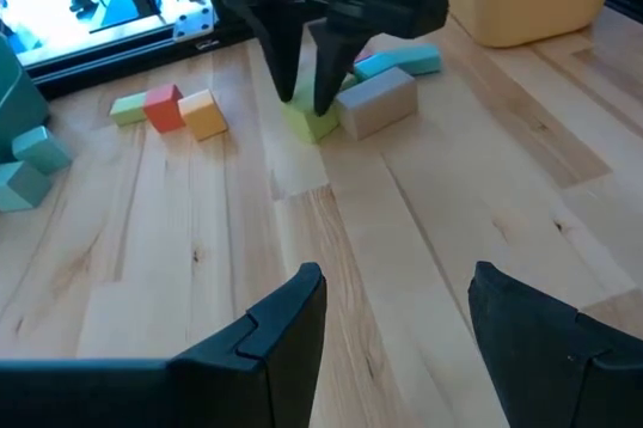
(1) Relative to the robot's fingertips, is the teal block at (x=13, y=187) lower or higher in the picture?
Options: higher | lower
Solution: higher
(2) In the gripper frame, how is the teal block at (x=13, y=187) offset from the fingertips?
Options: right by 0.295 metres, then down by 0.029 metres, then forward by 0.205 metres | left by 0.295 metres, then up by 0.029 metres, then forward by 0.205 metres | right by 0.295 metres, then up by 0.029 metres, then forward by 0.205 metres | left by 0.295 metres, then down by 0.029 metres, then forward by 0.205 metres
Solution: left by 0.295 metres, then down by 0.029 metres, then forward by 0.205 metres
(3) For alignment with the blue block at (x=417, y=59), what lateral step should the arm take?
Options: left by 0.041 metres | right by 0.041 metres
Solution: right by 0.041 metres
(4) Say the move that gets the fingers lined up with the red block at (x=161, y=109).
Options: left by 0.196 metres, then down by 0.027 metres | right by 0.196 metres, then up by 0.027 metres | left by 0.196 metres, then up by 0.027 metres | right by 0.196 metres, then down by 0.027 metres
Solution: left by 0.196 metres, then up by 0.027 metres
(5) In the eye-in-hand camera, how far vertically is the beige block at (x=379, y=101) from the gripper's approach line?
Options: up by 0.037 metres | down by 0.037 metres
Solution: up by 0.037 metres
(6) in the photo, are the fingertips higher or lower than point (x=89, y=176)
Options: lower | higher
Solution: lower
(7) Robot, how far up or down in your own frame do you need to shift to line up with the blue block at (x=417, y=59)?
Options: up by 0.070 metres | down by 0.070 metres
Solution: up by 0.070 metres
